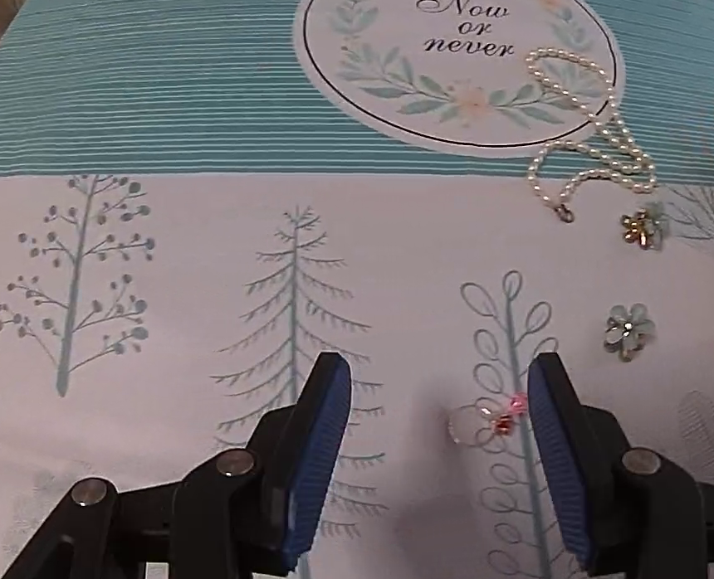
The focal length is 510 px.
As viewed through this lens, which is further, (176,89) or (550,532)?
(176,89)

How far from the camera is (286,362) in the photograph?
7.64 inches

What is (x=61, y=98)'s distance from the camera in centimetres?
24.9

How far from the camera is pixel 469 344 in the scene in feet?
0.643

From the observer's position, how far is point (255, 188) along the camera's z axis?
22.5cm

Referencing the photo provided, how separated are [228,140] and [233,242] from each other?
0.187 feet

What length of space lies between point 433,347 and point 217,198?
11.5 centimetres

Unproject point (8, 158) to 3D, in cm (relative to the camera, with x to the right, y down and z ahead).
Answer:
(-20.2, -6.5, 23.4)

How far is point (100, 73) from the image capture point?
0.844 feet

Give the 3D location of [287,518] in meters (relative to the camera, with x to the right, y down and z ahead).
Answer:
(-0.012, 0.038, 0.078)

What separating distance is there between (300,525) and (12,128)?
0.938 ft

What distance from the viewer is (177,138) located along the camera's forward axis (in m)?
0.237

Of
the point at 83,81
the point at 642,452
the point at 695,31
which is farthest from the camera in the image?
the point at 695,31

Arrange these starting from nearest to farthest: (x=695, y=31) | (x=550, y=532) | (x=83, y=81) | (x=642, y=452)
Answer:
1. (x=642, y=452)
2. (x=550, y=532)
3. (x=83, y=81)
4. (x=695, y=31)

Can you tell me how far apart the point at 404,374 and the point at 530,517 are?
7.3 cm

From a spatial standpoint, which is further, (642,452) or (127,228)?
(127,228)

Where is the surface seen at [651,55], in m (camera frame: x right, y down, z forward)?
(0.193, -0.154, 0.272)

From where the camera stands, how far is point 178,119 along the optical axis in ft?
0.796

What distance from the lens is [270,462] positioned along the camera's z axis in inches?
3.48

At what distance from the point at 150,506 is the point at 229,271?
13.6 centimetres

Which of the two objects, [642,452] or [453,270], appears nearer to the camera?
[642,452]

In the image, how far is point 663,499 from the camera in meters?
0.064

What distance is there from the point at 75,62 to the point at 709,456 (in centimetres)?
40.2
